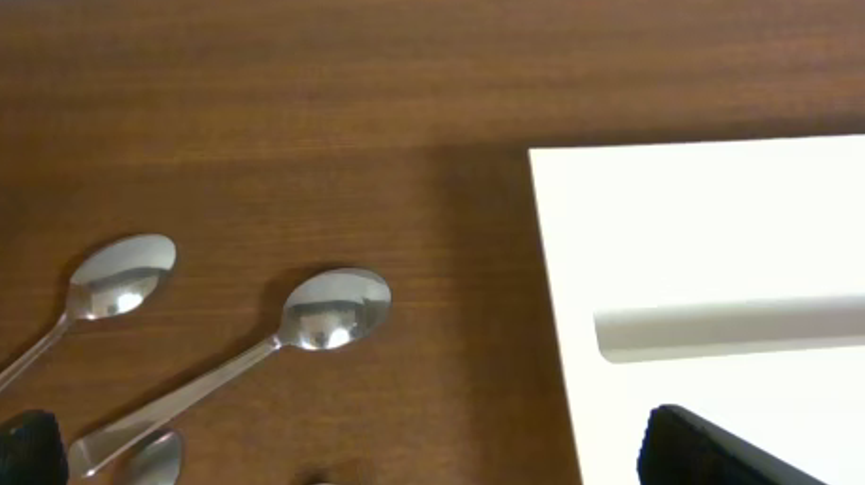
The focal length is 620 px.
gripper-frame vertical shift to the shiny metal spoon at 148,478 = 7 inches down
